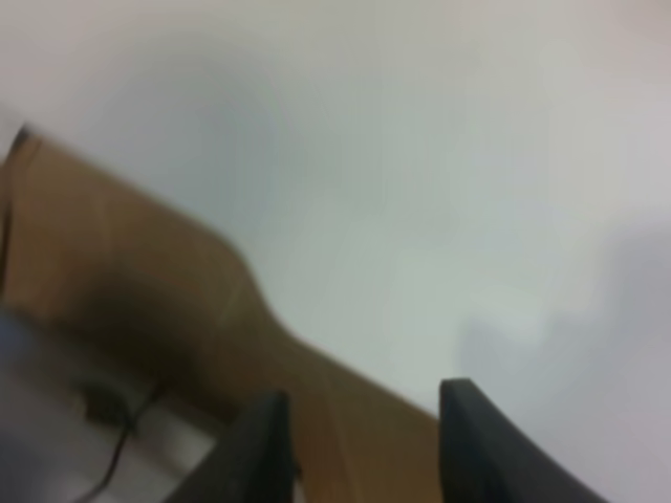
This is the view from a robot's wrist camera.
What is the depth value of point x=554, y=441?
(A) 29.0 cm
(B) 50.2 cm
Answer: (A)
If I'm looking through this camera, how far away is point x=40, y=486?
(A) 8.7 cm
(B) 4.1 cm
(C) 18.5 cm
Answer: (A)
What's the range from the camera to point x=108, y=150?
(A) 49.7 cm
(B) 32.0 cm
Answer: (B)
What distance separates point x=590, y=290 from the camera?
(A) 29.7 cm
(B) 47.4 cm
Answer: (A)
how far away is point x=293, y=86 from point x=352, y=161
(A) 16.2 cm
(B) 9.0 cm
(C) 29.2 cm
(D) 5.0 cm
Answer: (D)
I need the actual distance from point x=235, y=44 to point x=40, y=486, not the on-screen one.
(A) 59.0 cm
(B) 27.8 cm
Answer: (B)
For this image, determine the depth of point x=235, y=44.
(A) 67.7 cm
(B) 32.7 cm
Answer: (B)
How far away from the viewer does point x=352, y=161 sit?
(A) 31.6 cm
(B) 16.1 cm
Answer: (A)
